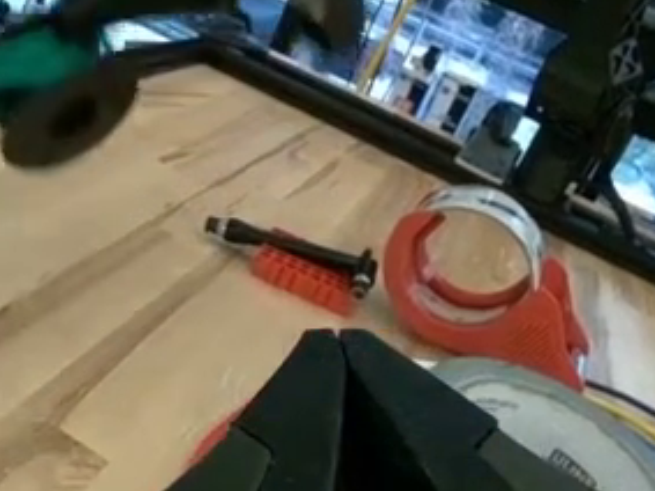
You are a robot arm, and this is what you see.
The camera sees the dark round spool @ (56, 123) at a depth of 32 cm.
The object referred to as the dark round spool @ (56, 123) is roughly 6 cm long.
